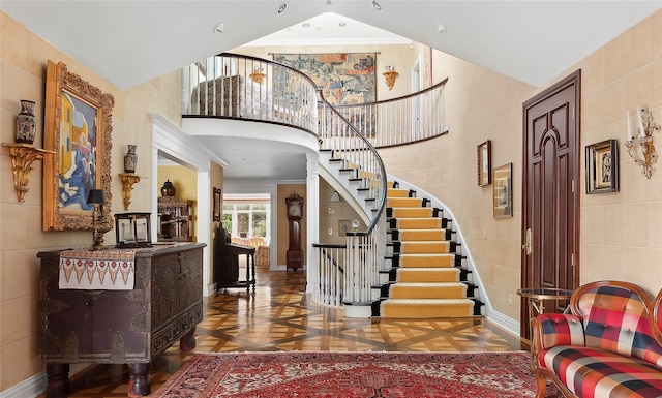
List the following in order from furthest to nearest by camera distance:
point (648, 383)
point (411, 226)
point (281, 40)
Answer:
point (281, 40) > point (411, 226) > point (648, 383)

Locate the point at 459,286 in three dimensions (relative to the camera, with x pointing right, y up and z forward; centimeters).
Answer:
(176, -120, 654)

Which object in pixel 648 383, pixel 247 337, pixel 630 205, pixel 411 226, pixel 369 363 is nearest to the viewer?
pixel 648 383

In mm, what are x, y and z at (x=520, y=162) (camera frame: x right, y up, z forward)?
(2093, 399, 5277)

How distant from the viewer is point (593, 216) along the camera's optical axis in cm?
384

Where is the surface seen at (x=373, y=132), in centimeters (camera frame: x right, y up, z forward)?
(100, 154, 1113)

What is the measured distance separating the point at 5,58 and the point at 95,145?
1.12 m

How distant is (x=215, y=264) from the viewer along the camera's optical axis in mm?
8828

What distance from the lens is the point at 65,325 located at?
3.29m

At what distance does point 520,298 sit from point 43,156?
4687 millimetres

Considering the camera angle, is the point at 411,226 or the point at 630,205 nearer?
the point at 630,205

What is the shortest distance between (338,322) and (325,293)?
1261mm

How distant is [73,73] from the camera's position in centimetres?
367

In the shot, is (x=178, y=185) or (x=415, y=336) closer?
(x=415, y=336)

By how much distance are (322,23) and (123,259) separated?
9628mm

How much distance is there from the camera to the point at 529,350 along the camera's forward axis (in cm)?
458

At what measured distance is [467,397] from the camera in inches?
132

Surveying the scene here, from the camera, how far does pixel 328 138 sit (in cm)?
966

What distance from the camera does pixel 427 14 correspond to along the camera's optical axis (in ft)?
14.2

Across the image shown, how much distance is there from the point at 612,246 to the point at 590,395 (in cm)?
146

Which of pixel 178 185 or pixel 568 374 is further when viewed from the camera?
pixel 178 185

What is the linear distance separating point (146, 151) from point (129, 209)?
80 centimetres

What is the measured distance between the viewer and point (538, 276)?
4.76 m
